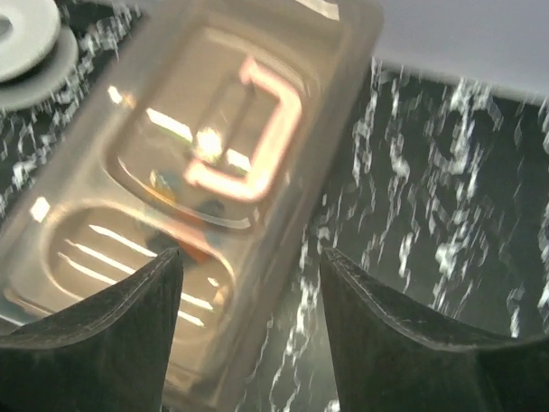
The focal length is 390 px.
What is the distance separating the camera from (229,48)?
1.082 ft

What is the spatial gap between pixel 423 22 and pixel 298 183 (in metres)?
0.377

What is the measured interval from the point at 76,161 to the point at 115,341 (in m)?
0.224

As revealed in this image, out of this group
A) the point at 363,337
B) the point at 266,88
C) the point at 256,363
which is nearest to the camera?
the point at 363,337

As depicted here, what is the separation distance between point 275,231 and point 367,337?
227mm

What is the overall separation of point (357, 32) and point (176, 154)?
20.9 centimetres

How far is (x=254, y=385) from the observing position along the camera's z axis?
45.6 cm

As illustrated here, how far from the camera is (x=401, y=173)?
56.1 cm

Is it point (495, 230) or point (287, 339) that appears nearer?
point (287, 339)

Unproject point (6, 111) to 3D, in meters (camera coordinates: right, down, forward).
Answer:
(-0.423, -0.149, 0.592)

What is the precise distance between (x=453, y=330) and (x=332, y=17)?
0.355 metres

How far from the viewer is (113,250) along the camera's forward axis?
26.7cm

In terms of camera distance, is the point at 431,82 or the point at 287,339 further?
the point at 431,82

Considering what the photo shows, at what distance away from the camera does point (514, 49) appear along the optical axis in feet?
1.812

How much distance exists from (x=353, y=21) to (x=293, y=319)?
33.7 centimetres

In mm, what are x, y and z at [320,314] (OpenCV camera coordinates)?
(56, 135, 488)

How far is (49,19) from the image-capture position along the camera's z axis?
577 mm

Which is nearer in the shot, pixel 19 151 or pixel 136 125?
pixel 136 125

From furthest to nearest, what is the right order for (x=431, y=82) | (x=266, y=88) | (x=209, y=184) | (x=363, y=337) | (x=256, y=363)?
(x=431, y=82) > (x=256, y=363) > (x=266, y=88) > (x=209, y=184) > (x=363, y=337)

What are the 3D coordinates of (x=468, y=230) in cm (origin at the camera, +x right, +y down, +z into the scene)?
(25.7, 3.3, 53.1)

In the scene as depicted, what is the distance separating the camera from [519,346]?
0.043 metres

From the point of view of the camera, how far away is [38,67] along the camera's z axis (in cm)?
61.6

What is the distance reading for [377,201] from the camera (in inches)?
21.47
